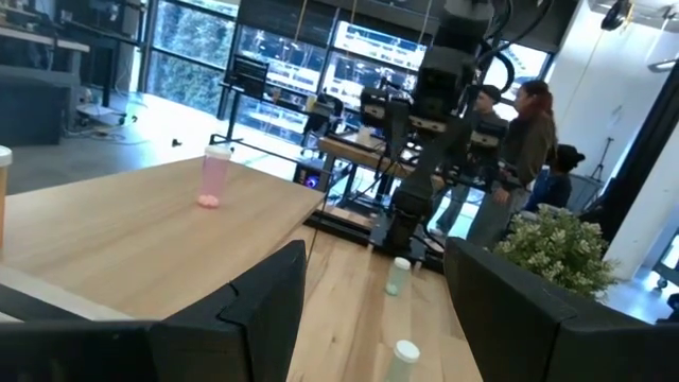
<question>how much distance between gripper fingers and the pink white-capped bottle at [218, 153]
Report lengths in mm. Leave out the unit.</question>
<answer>270</answer>
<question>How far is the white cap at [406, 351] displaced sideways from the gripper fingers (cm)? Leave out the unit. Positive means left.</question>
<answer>-5.8</answer>
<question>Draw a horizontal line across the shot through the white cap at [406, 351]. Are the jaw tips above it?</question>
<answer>yes</answer>
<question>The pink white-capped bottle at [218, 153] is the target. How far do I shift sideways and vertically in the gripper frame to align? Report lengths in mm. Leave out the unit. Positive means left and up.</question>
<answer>(134, -22)</answer>
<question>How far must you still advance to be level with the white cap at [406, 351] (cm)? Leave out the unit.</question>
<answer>19.3</answer>
